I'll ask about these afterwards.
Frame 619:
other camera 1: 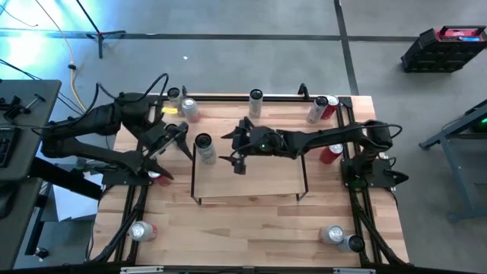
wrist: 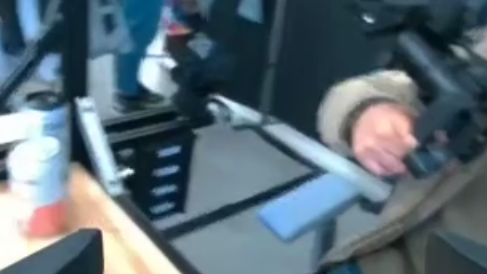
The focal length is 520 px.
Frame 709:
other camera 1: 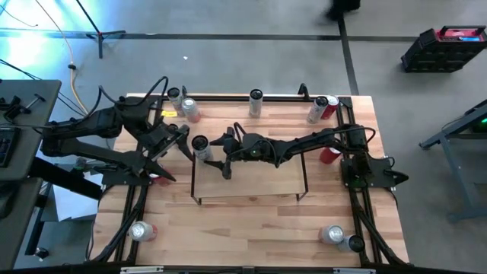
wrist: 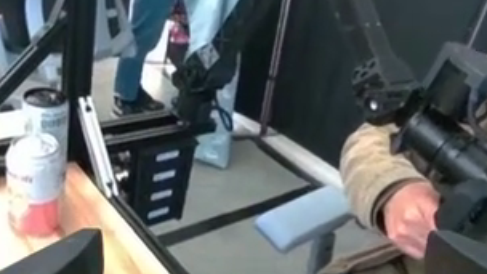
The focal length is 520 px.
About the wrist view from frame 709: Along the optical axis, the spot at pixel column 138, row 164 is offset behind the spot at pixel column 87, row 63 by 0.5ft.
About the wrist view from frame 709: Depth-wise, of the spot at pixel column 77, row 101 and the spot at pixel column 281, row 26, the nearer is the spot at pixel column 77, row 101.
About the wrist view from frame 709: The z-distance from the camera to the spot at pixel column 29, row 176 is 2.0ft.
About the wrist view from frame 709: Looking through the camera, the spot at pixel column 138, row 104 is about 9.1ft away.
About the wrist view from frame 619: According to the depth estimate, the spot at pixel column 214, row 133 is 8.8ft from the camera.
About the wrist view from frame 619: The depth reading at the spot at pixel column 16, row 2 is 6.6ft.
